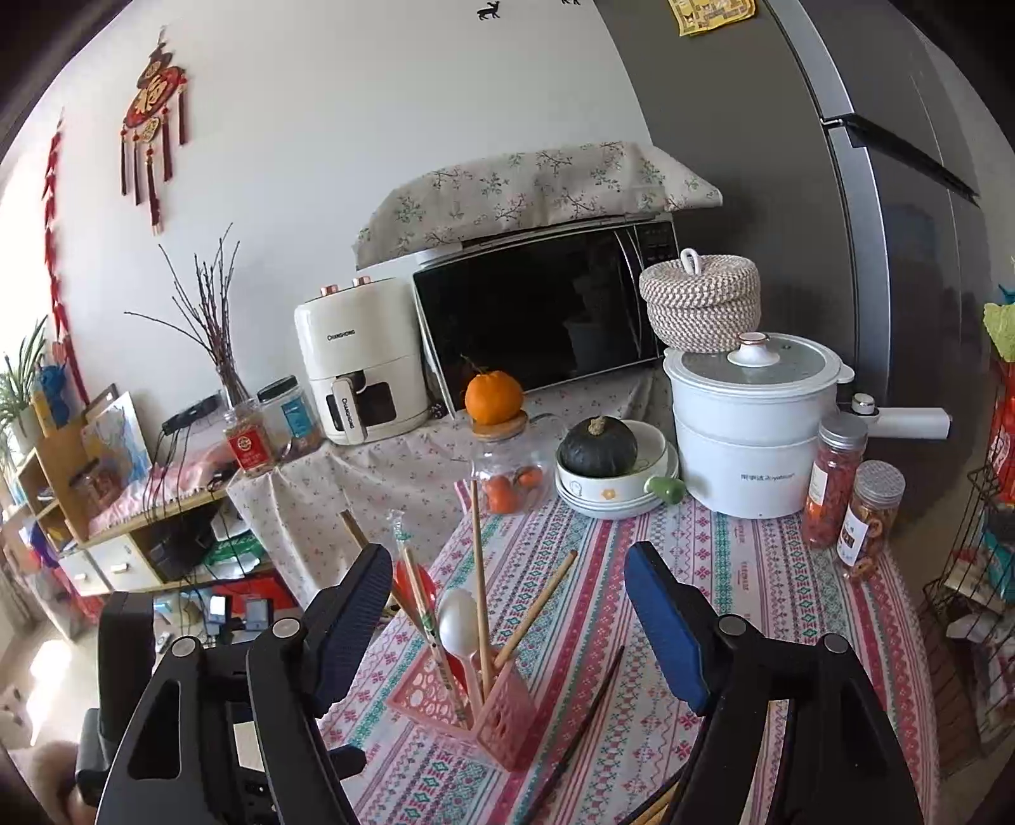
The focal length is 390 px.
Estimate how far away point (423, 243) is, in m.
0.483
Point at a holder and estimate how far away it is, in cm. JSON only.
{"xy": [498, 732], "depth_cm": 22.5}
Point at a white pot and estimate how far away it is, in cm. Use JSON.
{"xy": [748, 410], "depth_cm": 33.6}
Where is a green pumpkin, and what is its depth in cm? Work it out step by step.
Pixel: (601, 448)
Endpoints: (559, 447), (637, 447)
Span in the image = 637 - 559 = 78 px
Physical span ≈ 10.0 cm
Depth = focal length * physical span / span in the image = 390 * 10.0 / 78 = 50.0 cm
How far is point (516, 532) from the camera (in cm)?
51.6
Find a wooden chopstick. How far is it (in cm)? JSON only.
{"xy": [488, 674], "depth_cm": 24.3}
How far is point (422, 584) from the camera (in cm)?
26.0
